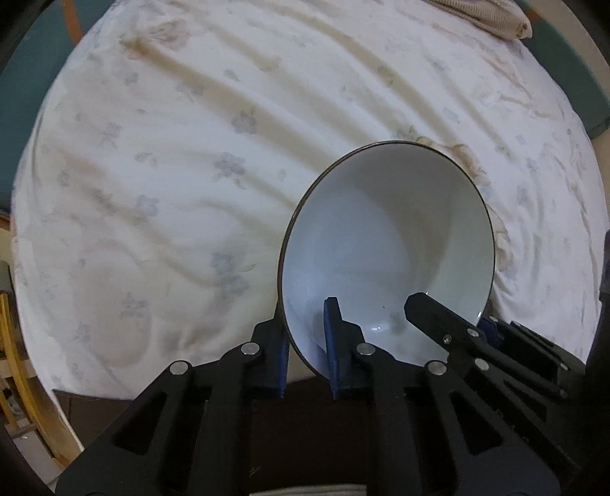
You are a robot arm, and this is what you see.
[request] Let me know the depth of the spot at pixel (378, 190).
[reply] ~12.8 cm
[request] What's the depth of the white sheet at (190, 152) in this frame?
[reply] ~15.7 cm
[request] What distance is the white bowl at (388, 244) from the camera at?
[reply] ~14.6 cm
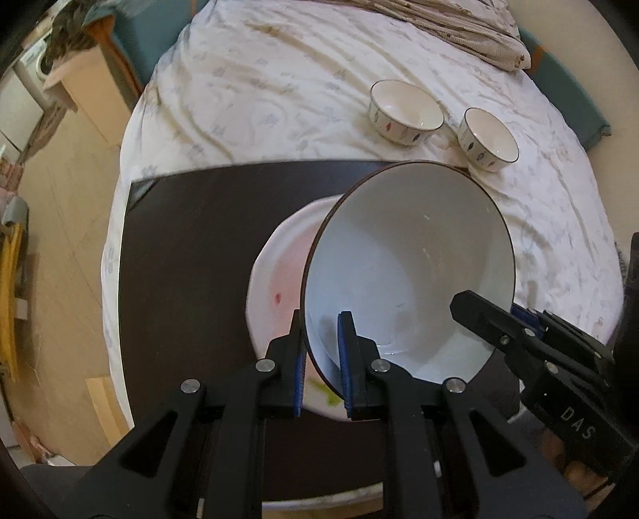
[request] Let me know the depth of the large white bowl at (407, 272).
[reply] ~14.2 cm
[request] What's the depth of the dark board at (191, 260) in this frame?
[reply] ~23.2 cm
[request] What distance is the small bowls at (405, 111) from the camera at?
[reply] ~34.0 cm
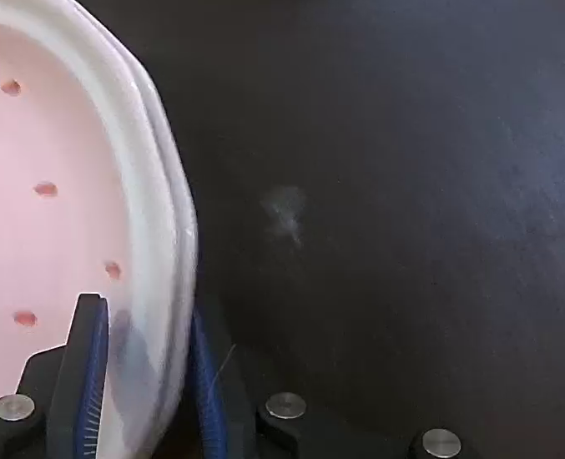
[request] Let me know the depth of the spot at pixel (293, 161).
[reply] ~14.5 cm
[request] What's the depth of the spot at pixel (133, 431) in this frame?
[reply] ~10.1 cm
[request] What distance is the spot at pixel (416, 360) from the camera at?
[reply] ~13.6 cm
